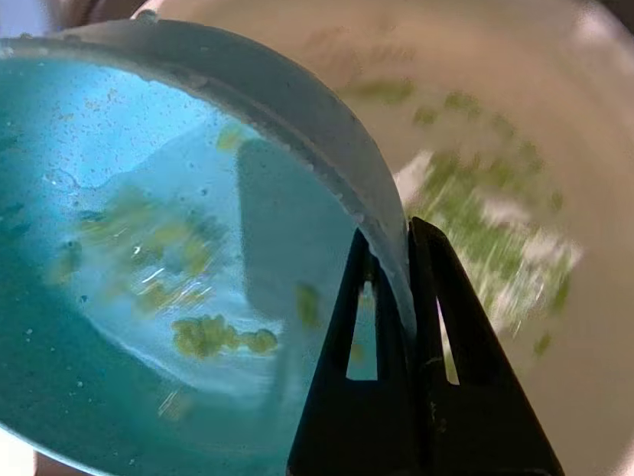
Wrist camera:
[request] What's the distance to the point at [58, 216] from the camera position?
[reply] 6.3in
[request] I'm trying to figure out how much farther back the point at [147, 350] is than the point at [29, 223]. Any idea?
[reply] 1.0in
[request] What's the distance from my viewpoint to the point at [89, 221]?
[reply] 6.5in
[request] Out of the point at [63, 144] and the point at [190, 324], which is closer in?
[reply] the point at [63, 144]
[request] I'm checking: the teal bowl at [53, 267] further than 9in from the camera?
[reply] no
